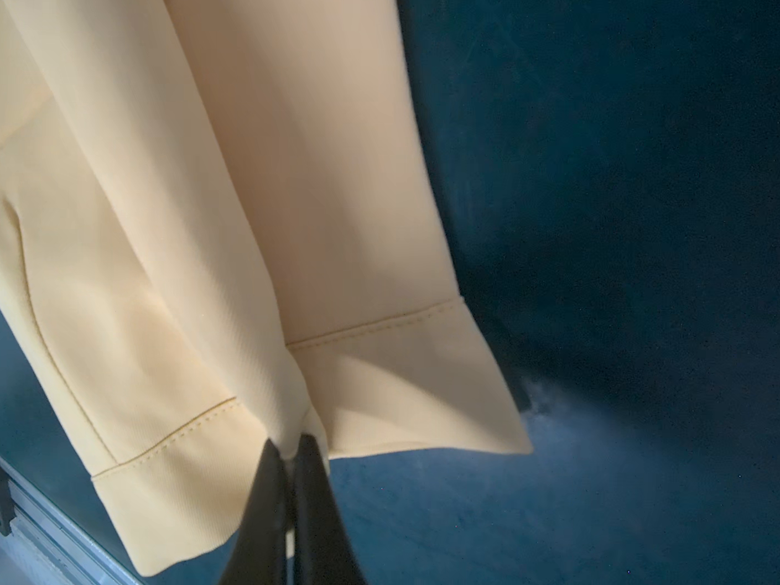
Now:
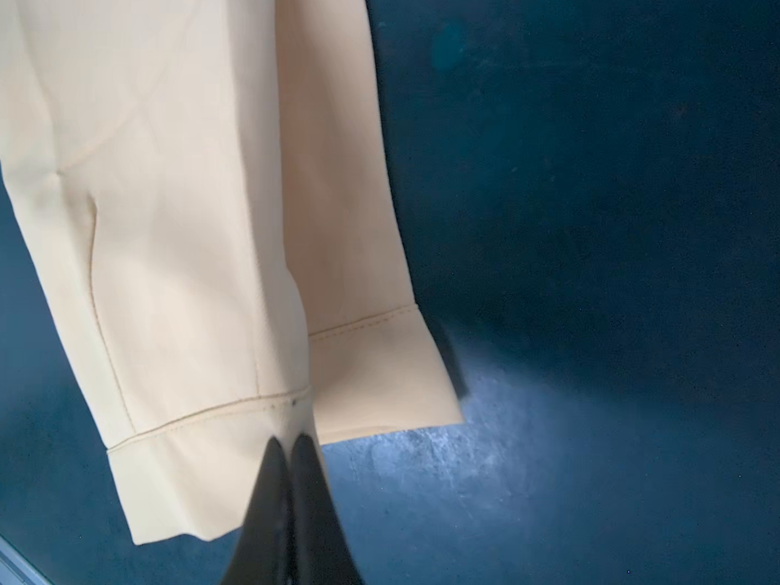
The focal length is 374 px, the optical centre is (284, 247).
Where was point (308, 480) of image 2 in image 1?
on the gripper
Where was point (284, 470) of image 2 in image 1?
on the gripper
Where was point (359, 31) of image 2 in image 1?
out of view
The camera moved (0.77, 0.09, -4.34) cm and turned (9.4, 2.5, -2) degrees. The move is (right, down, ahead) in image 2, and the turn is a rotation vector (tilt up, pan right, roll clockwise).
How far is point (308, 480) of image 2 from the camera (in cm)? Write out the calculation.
Same point in image 1: it moves with the camera, so can't triangulate
Depth ≈ 7.6 cm
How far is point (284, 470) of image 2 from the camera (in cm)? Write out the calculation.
Same point in image 1: it moves with the camera, so can't triangulate
Depth ≈ 8.0 cm
